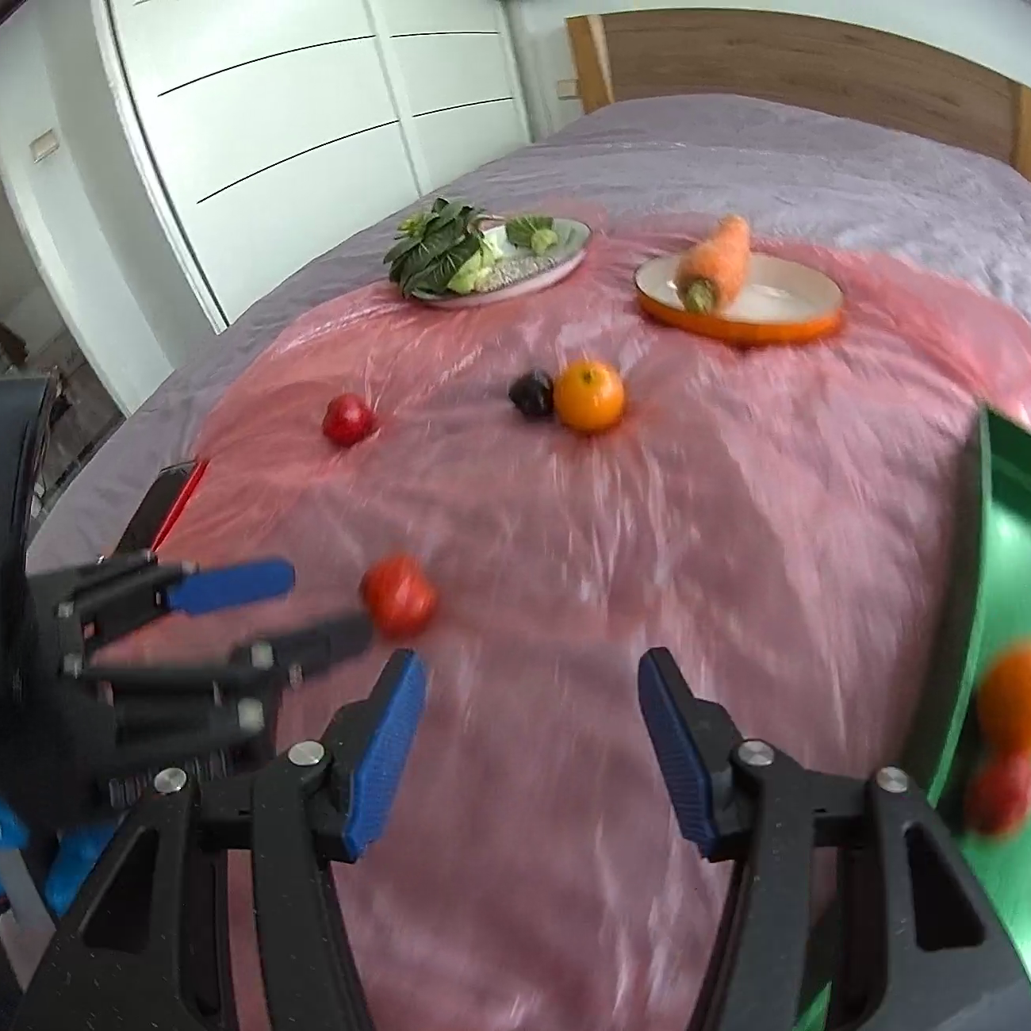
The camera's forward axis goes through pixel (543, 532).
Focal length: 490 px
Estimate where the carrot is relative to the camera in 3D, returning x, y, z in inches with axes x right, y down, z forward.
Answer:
5.0, -7.2, 11.5
